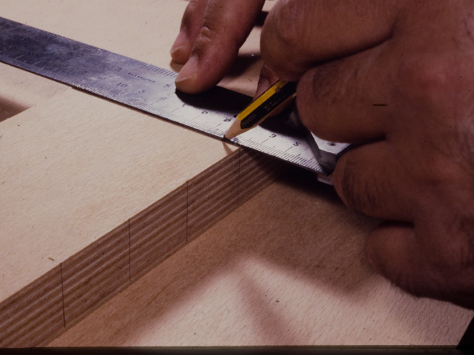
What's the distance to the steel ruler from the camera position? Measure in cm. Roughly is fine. 41 cm
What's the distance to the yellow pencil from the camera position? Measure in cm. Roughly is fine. 35 cm
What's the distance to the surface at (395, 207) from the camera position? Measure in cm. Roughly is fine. 30 cm
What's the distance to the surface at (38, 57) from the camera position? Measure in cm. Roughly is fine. 43 cm
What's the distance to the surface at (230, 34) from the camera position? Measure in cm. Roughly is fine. 42 cm
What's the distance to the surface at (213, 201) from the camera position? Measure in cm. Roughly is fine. 36 cm
